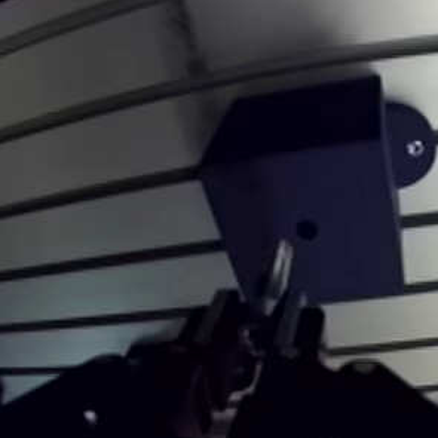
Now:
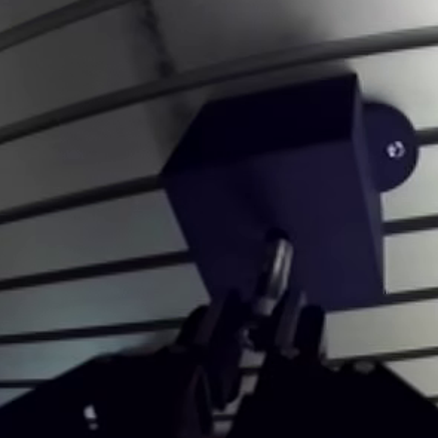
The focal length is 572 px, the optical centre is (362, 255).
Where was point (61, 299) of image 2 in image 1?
[82, 287]
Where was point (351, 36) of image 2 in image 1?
[375, 40]
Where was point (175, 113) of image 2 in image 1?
[204, 109]
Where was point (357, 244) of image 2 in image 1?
[378, 237]
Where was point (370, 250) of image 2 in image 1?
[392, 242]
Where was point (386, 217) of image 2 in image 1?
[404, 211]
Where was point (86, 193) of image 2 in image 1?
[112, 184]
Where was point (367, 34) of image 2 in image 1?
[390, 39]
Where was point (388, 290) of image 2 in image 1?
[406, 280]
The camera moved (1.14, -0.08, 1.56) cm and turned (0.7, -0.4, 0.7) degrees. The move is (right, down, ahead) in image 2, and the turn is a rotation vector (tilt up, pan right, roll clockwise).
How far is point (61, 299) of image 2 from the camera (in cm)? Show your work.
Same point in image 1: (82, 287)
Lens distortion: too large to triangulate
Estimated depth: about 33.8 cm
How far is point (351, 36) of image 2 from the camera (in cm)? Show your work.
Same point in image 1: (375, 40)
Lens distortion: too large to triangulate
Estimated depth: about 23.9 cm
